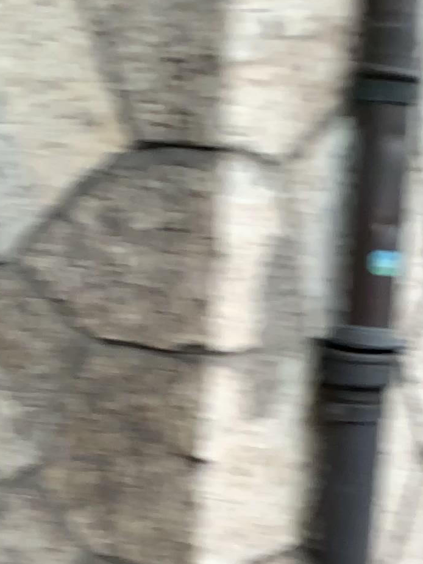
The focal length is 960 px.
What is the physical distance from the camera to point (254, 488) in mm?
1552

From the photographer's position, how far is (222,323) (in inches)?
58.7

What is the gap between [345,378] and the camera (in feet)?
5.67

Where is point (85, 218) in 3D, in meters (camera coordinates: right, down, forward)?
(-0.21, -0.11, 1.64)

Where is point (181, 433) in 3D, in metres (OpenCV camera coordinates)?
(-0.05, 0.24, 1.54)

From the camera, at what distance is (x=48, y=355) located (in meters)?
1.71

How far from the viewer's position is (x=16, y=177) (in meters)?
1.74

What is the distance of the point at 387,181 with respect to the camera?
5.39 feet

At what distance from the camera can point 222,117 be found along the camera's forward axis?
4.82ft

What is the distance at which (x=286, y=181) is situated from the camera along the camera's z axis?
1494 millimetres

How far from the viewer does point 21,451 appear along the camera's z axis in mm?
1776
